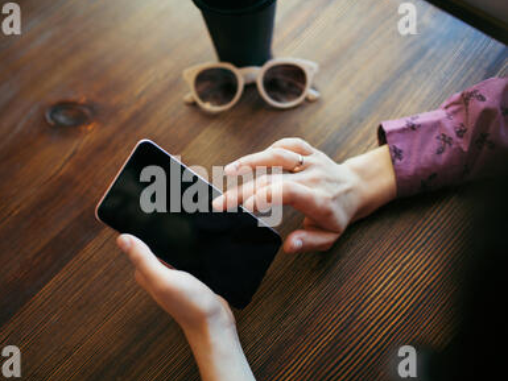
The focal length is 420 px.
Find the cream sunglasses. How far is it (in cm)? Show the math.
Pixel: (267, 78)
Edges: (189, 86), (312, 81)
Size in the image = √((312 − 189)² + (86 − 81)²) = 123 px
Physical size ≈ 12.9 cm
Distance from the camera = focal length × physical size / size in the image = 420 × 12.9 / 123 = 44.0 cm
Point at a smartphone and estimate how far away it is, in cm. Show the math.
Pixel: (188, 227)
Edges: (119, 173), (261, 277)
Size in the image = √((261 − 119)² + (277 − 173)²) = 176 px
Physical size ≈ 16.3 cm
Distance from the camera = focal length × physical size / size in the image = 420 × 16.3 / 176 = 38.9 cm
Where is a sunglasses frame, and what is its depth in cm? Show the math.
Pixel: (250, 79)
Edges: (189, 86), (313, 78)
Size in the image = √((313 − 189)² + (86 − 78)²) = 124 px
Physical size ≈ 12.9 cm
Distance from the camera = focal length × physical size / size in the image = 420 × 12.9 / 124 = 43.7 cm
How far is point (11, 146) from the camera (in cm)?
45.4
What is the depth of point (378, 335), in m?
0.379
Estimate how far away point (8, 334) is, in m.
0.407
